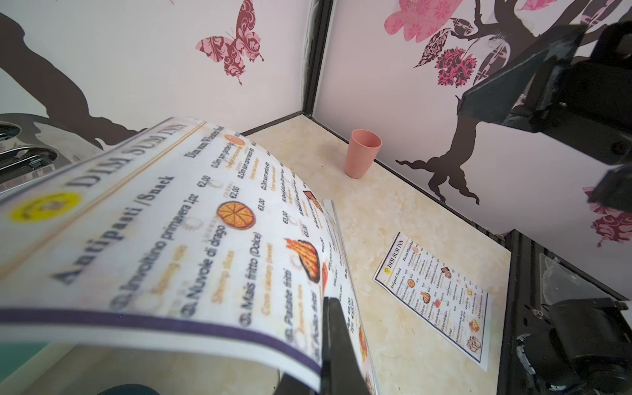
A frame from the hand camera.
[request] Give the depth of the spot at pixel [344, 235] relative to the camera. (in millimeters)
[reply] 470
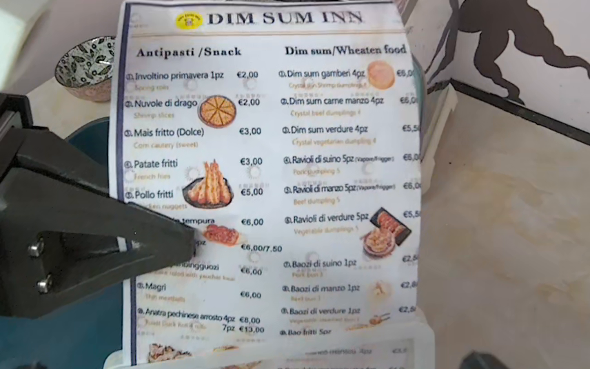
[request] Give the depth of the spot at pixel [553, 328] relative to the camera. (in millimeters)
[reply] 447
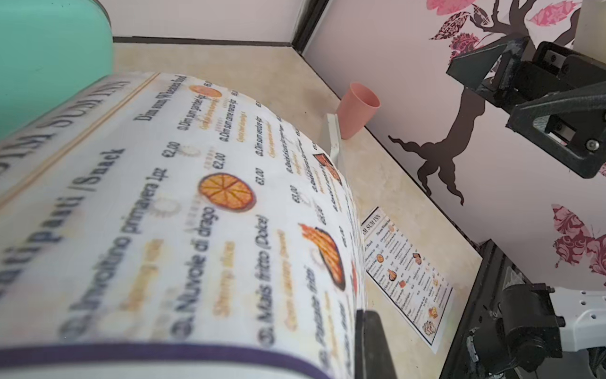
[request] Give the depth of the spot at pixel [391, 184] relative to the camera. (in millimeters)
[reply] 693
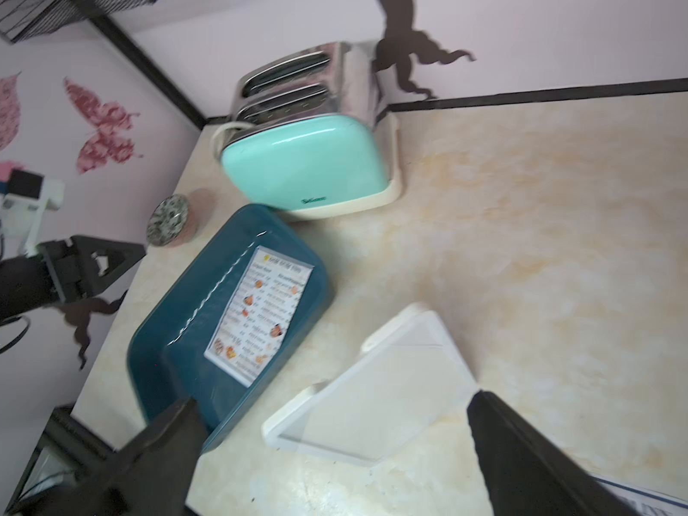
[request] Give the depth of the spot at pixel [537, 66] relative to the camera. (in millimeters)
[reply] 470
